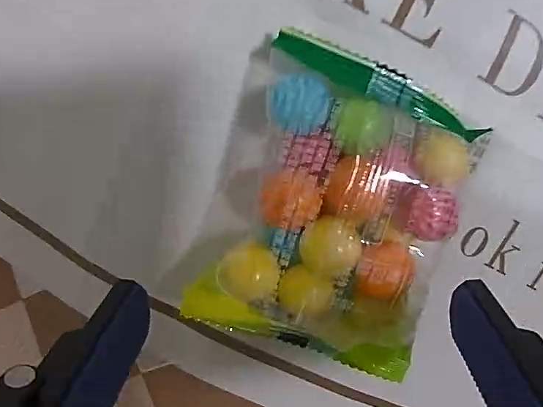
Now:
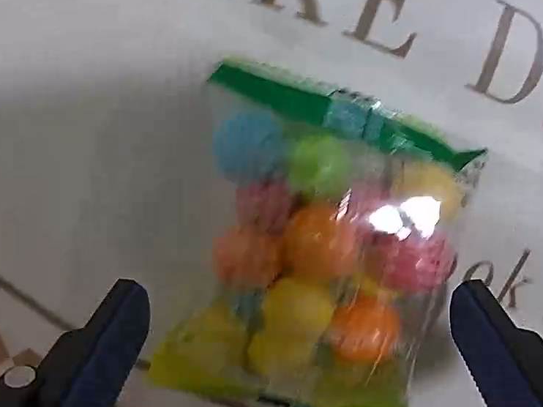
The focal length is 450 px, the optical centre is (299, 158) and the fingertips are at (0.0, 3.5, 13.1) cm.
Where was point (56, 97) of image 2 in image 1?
[114, 50]
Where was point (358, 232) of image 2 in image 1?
[391, 183]
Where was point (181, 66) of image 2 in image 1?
[241, 33]
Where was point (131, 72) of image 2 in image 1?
[192, 34]
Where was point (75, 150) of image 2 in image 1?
[125, 100]
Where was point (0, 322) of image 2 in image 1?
[15, 262]
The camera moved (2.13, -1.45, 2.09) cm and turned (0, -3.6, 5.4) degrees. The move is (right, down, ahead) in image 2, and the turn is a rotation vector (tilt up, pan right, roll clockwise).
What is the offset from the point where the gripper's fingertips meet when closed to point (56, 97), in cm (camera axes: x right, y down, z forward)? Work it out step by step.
Same point in image 1: (114, 50)
Lens distortion: too large to triangulate
Estimated depth ≈ 14.2 cm
Right of the camera ≈ -8.6 cm
Down from the camera ≈ -2.1 cm
Offset = (right, down, depth) − fingertips = (-8.6, -2.1, 14.2) − (0.0, 3.5, 13.1) = (-8.6, -5.6, 1.1) cm
Would closing now pinch that exact spot? no
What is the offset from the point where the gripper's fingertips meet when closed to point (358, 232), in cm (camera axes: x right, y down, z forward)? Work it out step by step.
Same point in image 1: (391, 183)
Lens distortion: small
With the camera's turn undone = (391, 183) rotated by (0, 3.6, -5.4) degrees = (423, 173)
Disparity in x = 423 − 358 = 65 px
Pixels from centre = 423 − 299 = 124 px
Depth = (focal length × move right − pixels from centre × move ahead) / disparity = (450 × 2.13 − 124 × 2.09) / 65 = (958.5 − 259.16) / 65 = 699.34 / 65 = 10.8 cm
Right of the camera = (x − centre x) × depth / focal length = (358 − 299) × 10.8 / 450 = 1.4 cm
Down from the camera = (y − centre y) × depth / focal length = (232 − 158) × 10.8 / 450 = 1.8 cm
Offset = (right, down, depth) − fingertips = (1.4, 1.8, 10.8) − (0.0, 3.5, 13.1) = (1.4, -1.7, -2.3) cm
Would closing now pinch that exact spot? no
